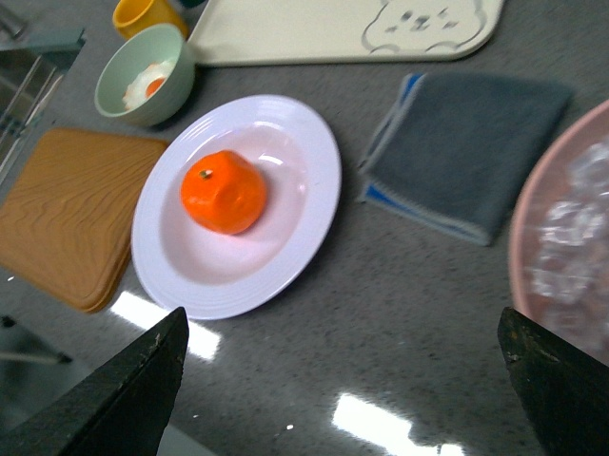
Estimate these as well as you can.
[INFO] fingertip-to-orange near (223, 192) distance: 0.240 m.
